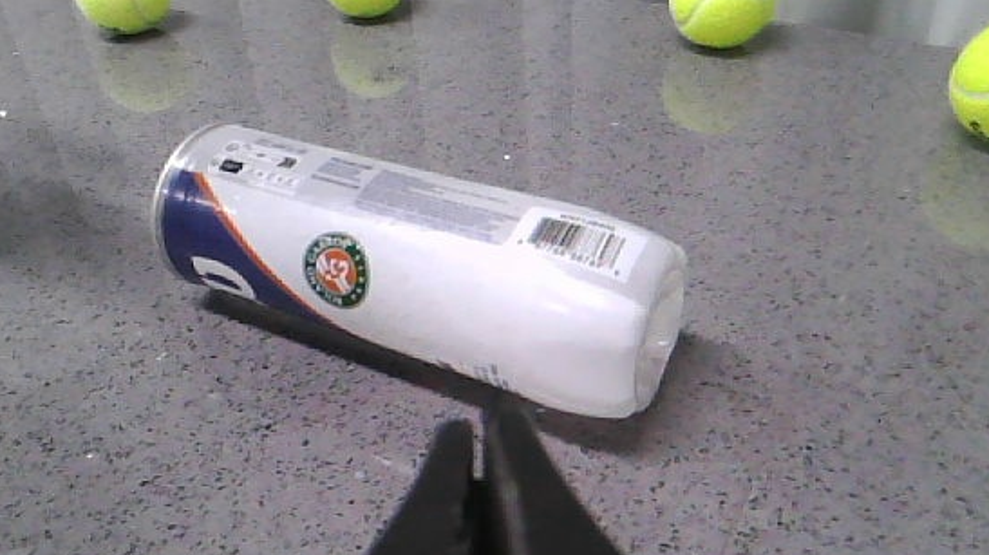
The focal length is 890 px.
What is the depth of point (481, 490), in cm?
9.3
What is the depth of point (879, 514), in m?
0.295
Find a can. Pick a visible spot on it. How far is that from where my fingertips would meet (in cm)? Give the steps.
Where the fingertips would meet: pixel (490, 481), depth ≈ 11.7 cm
Can: pixel (536, 295), depth ≈ 30.2 cm
Ahead = object depth - fingertip depth = 30.2 - 11.7 = 18.5 cm
Right of the fingertips ≈ 2.0 cm
Down from the fingertips ≈ -1.2 cm
Total distance = √(ahead² + right² + down²) = √(18.5² + 2.0² + (-1.2)²) = 18.6 cm
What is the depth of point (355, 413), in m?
0.342
